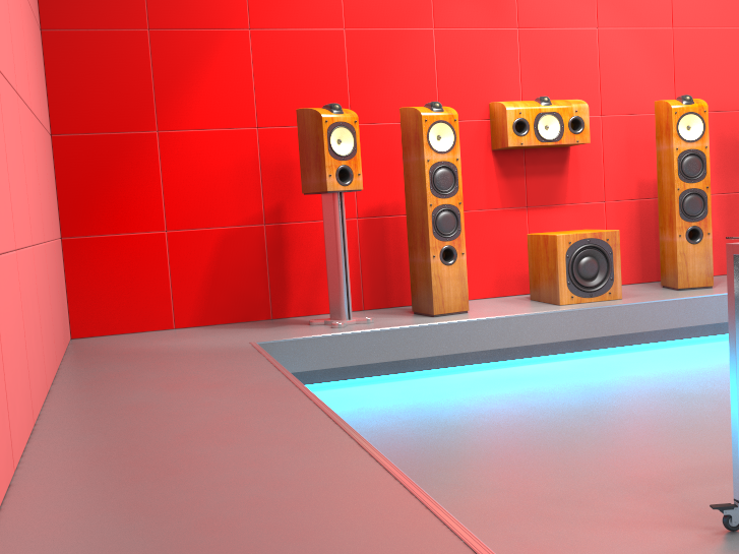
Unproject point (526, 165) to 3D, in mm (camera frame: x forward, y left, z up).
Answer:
(5099, -890, 635)

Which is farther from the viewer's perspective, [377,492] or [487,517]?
[487,517]

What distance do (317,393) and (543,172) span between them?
2007 mm

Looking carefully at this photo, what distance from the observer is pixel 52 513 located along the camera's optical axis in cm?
179

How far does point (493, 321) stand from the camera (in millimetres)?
4247

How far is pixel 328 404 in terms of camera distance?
3.77 m

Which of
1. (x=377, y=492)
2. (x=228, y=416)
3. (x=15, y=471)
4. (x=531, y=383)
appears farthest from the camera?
(x=531, y=383)

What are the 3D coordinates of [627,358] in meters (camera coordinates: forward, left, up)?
(4.32, -1.25, -0.39)

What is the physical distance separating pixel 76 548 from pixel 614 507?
135 centimetres

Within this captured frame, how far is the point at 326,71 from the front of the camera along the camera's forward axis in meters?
4.77

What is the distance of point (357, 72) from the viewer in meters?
4.81

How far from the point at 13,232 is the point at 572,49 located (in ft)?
11.7

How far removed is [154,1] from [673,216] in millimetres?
2915

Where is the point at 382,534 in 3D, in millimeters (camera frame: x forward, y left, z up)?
(1542, -23, -442)

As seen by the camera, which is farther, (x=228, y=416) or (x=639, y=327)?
(x=639, y=327)

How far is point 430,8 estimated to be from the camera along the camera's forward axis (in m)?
4.90

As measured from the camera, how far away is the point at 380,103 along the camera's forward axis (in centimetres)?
486

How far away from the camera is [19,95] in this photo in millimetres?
3071

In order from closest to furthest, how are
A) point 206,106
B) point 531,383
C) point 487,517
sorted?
point 487,517 → point 531,383 → point 206,106

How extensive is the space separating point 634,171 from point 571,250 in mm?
1056

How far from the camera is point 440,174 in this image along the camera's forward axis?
4376 millimetres

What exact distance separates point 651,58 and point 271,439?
13.0 feet
